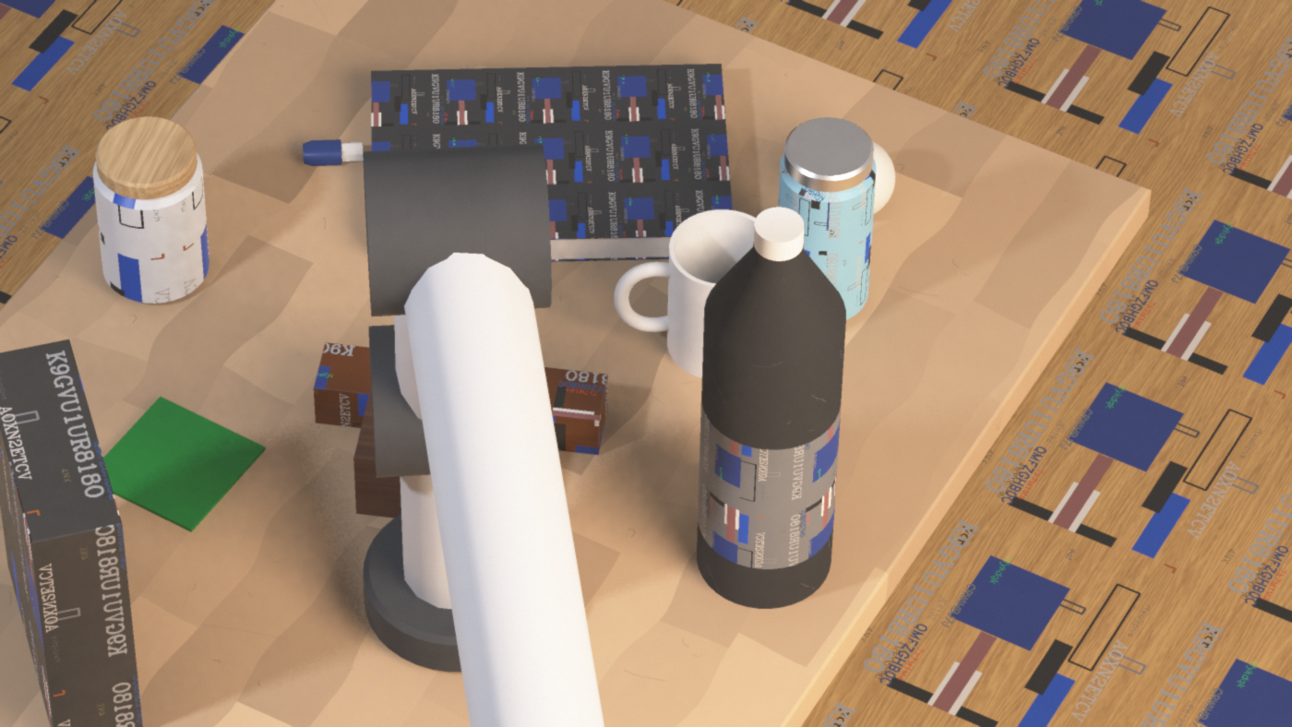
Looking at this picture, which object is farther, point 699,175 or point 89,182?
point 89,182

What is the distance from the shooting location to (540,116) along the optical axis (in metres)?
3.45

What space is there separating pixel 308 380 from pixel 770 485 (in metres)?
0.38

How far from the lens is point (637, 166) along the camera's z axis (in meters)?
3.42

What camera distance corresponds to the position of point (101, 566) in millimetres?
2981

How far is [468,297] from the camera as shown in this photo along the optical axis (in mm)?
2751

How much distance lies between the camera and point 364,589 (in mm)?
3151

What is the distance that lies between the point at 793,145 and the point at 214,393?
0.42m

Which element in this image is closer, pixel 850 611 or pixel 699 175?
pixel 850 611

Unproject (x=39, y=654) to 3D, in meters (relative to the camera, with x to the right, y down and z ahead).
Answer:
(-0.379, 0.182, 3.075)

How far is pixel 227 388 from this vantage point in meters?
3.31

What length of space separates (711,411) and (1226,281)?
1552 mm

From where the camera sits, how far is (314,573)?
3.20 m

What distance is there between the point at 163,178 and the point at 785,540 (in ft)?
1.62

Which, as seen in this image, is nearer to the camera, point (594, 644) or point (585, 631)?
point (585, 631)

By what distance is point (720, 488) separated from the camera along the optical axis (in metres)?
3.12

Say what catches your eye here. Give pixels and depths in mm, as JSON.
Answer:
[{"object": "book", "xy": [593, 137], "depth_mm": 3440}, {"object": "tile", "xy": [178, 463], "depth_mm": 3257}]

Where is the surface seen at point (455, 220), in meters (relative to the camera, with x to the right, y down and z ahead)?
(-0.107, -0.080, 2.758)
